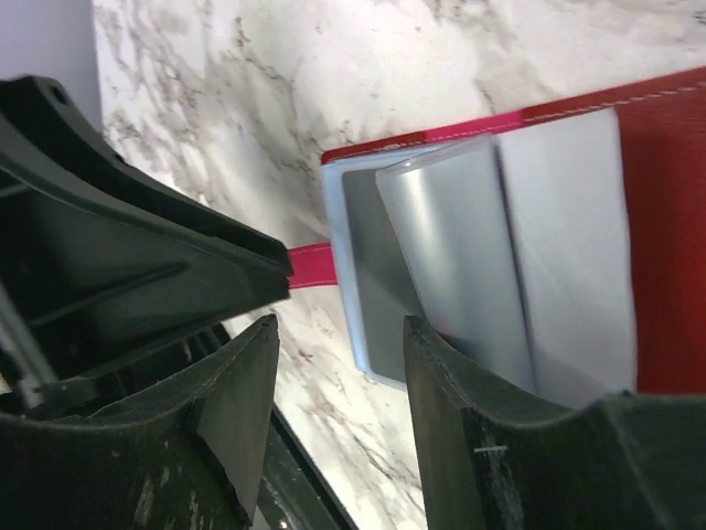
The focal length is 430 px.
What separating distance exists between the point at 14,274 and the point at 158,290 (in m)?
0.040

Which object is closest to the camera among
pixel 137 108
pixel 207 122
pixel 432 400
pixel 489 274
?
pixel 432 400

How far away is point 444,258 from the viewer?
0.133 metres

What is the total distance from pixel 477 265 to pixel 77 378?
0.433ft

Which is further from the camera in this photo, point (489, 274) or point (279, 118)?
point (279, 118)

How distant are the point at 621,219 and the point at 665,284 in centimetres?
2.2

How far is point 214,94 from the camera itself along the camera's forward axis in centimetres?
25.6

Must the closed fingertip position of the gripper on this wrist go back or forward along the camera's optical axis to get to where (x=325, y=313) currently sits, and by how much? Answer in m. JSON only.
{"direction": "forward", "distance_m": 0.082}

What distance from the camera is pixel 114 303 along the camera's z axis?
5.78 inches

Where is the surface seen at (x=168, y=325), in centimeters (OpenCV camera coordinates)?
(-6.7, 2.0, 15.4)

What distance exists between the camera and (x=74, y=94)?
18.38 inches

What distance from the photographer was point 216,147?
273 millimetres

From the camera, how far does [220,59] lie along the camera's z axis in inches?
9.46

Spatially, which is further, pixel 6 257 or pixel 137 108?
pixel 137 108

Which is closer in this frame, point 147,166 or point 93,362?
point 93,362

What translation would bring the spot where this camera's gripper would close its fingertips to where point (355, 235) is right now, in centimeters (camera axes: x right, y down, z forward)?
(0.6, -3.2, 2.1)

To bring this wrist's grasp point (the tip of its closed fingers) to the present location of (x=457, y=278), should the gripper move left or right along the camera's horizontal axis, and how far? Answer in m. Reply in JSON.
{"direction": "right", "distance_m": 0.036}

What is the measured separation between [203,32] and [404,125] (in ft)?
0.528

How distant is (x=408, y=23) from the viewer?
14.4 centimetres

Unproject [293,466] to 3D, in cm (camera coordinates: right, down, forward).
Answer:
(-4.7, 15.0, 32.5)

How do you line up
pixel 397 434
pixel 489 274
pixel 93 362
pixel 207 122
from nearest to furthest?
pixel 489 274, pixel 93 362, pixel 397 434, pixel 207 122

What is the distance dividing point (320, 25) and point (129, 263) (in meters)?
0.119

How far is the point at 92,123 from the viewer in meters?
0.498

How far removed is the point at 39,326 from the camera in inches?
5.20

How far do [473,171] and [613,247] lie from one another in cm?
4.0

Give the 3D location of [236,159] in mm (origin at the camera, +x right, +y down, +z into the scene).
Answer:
(-72, -65, 258)

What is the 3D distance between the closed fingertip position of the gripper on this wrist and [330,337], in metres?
0.088
